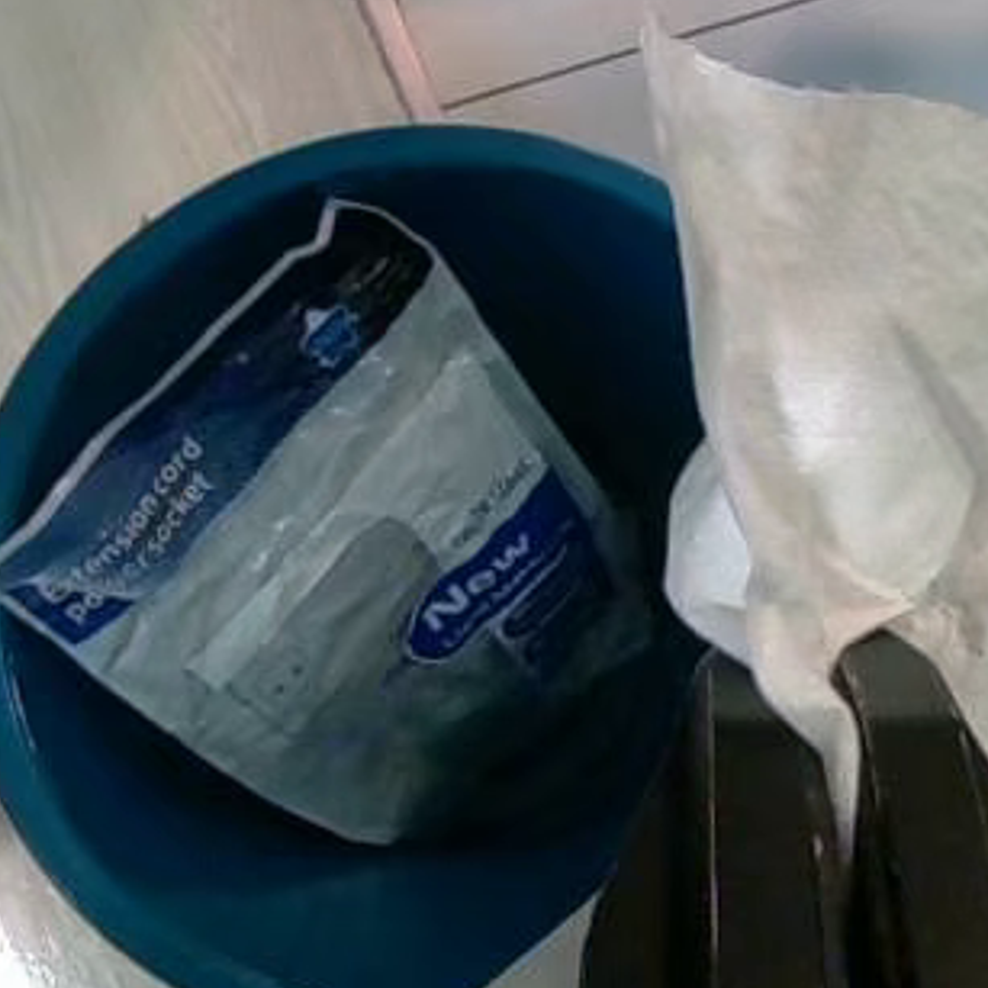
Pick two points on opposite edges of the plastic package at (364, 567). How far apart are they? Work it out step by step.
Actual size ≈ 18.0 cm
Edge pixels: (201, 750), (527, 386)
Size in pixels = √((527 − 201)² + (750 − 386)²) = 489 px
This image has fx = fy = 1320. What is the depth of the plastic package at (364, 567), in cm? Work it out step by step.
Depth = focal length × actual size / size in pixels = 1320 × 18.0 / 489 = 48.6 cm
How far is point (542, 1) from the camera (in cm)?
77.8
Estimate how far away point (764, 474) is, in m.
0.098
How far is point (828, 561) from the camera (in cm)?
9.9
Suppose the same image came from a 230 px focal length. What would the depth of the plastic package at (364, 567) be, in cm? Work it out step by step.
Depth = focal length × actual size / size in pixels = 230 × 18.0 / 489 = 8.5 cm
